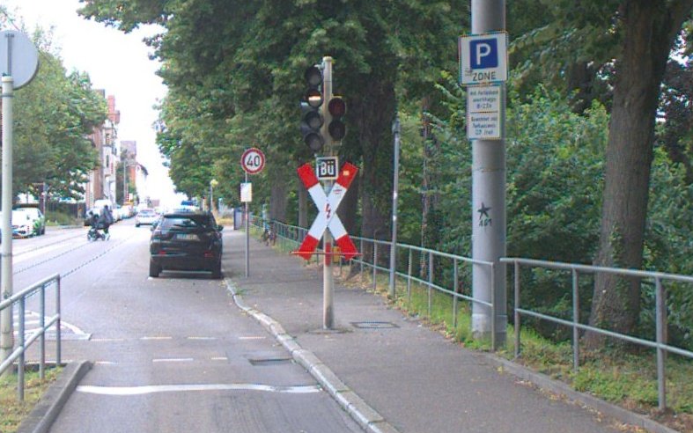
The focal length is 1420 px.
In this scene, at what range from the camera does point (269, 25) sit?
2523 centimetres

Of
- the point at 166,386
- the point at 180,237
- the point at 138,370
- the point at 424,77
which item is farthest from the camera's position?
the point at 180,237

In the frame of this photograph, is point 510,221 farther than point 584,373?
Yes

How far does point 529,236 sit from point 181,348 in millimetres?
6222

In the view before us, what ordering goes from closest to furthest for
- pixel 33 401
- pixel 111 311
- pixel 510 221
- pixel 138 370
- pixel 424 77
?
pixel 33 401
pixel 138 370
pixel 510 221
pixel 111 311
pixel 424 77

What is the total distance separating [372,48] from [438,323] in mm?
8275

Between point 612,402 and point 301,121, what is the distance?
1042 inches

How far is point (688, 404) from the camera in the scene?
958 centimetres

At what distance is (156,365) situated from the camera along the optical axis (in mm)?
15837

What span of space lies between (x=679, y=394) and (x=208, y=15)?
17.6 metres

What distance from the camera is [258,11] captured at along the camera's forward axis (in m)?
26.3

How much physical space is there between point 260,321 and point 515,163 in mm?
4796

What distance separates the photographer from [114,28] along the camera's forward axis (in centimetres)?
3083

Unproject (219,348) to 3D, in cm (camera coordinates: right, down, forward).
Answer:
(-162, 161, 1802)

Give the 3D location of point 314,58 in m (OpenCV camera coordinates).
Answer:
(-0.56, -2.63, 24.94)

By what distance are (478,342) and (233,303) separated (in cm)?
1025

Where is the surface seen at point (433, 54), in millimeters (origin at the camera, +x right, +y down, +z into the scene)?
(1581, -2843, 26388)

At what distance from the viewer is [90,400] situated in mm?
12229

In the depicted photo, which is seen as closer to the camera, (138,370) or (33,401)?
(33,401)

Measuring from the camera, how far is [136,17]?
99.0 ft

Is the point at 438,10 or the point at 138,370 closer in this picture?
the point at 138,370

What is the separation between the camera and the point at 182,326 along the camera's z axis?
20863mm

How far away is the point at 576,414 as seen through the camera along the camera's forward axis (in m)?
10.5
